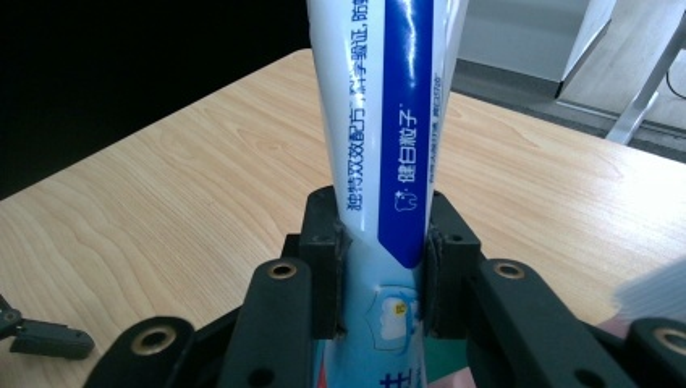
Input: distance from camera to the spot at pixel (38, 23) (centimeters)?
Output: 47.5
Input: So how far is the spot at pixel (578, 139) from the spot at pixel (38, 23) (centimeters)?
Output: 67.9
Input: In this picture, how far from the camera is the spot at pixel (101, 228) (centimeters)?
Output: 31.2
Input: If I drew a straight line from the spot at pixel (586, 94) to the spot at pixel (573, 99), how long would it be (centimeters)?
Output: 6.8
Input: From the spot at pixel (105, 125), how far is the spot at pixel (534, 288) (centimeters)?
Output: 68.8
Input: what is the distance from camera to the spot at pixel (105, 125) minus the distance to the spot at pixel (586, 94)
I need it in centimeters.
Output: -81.3
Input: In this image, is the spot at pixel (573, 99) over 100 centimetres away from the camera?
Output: yes
